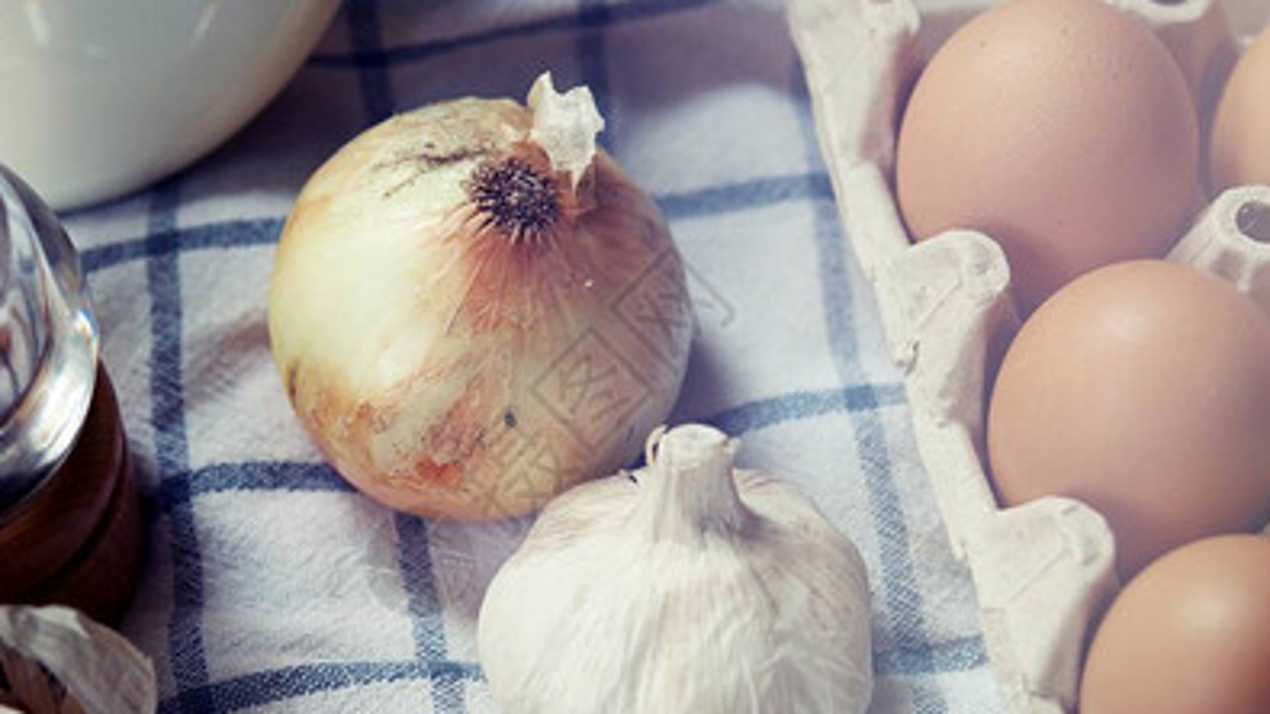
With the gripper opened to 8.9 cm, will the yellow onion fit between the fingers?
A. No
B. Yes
B. Yes
